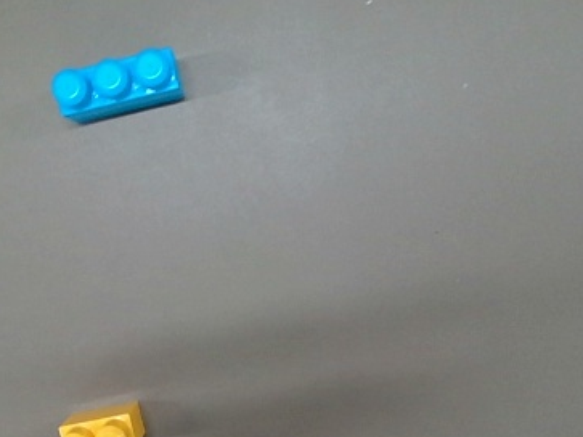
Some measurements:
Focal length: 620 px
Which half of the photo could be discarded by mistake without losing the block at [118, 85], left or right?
right
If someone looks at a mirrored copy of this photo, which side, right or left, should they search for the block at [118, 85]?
right
